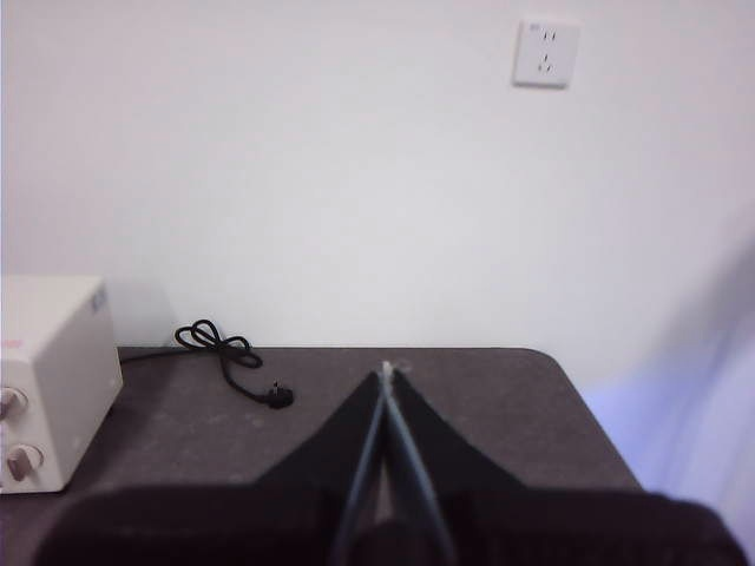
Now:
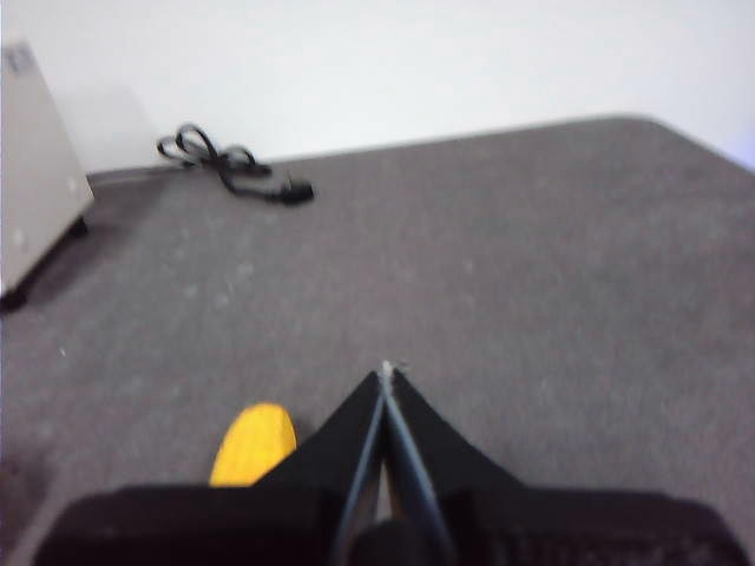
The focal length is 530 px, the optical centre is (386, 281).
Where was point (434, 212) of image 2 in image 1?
hidden
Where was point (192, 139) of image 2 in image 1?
[204, 330]
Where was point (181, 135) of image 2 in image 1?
[195, 326]
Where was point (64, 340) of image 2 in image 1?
hidden
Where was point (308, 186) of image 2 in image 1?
[290, 395]
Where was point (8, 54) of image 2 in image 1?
[92, 299]
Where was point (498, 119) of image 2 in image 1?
[443, 340]
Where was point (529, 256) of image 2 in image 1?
hidden
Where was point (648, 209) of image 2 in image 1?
[530, 466]
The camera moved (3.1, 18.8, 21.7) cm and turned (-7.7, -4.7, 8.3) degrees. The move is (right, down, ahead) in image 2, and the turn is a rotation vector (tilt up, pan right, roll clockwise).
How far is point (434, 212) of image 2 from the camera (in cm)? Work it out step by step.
Match in image 1: hidden, so can't triangulate
Depth ≈ 55.1 cm
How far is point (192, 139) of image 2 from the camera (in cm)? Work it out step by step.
Match in image 1: (204, 330)
Lens distortion: small
With the camera's turn undone = (204, 330) rotated by (7.7, 4.7, -8.3) degrees = (256, 280)
Disparity in y = 280 − 139 = 141 px
Pixels from centre = 280 − 281 = -1 px
Depth = (focal length × move down − pixels from centre × move ahead) / disparity = (530 × 18.8 − (-1) × 21.7) / 141 = (9964 − (-21.7)) / 141 = 9985.7 / 141 = 70.8 cm
